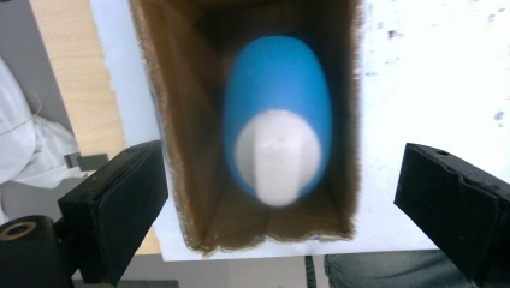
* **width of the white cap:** 3.2 centimeters.
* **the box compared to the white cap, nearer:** The white cap.
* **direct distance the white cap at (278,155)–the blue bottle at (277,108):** 2.0 centimeters.
